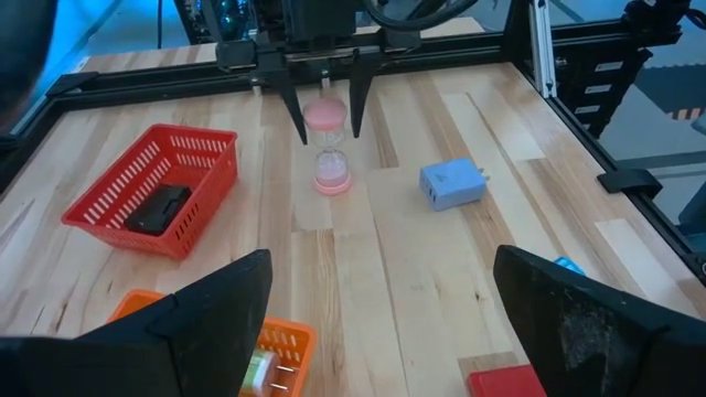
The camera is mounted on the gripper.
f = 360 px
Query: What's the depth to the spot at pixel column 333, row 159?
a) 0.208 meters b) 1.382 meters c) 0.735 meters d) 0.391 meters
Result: d
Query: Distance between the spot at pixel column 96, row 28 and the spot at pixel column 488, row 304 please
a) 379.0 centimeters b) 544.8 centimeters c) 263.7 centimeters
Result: a
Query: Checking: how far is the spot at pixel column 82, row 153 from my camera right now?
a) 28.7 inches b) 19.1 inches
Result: b
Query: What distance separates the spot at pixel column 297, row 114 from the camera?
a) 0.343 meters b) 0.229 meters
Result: a
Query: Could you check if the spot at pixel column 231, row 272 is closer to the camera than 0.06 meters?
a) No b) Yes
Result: a
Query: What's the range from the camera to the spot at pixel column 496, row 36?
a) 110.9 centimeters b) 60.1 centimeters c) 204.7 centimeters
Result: b
